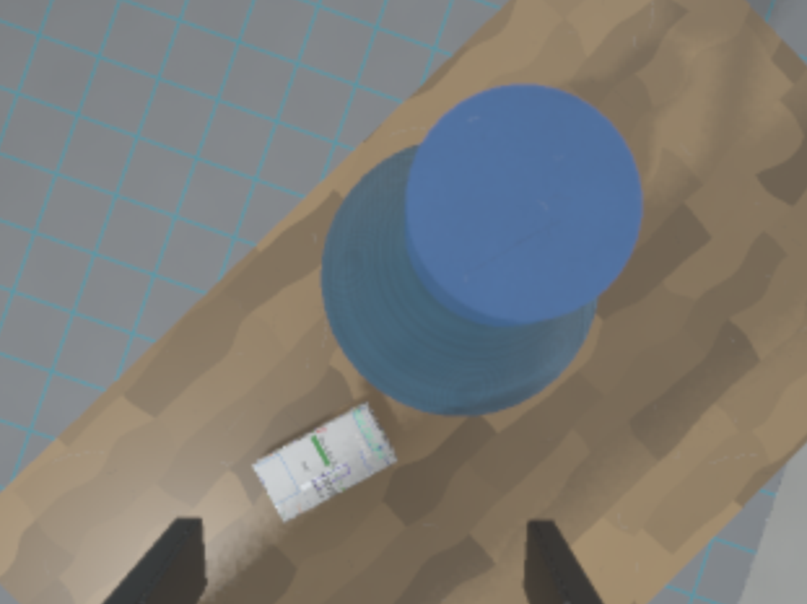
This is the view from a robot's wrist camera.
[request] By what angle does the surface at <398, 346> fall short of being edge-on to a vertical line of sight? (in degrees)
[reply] 26
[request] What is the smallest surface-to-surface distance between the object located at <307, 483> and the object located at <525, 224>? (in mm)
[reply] 18
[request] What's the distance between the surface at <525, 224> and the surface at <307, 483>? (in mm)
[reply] 229
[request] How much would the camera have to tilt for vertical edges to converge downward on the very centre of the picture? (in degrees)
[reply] 5
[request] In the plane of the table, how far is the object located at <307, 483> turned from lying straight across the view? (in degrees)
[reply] 28
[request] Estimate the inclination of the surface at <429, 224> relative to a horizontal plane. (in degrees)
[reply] 0
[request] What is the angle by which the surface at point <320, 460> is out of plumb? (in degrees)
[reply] 90
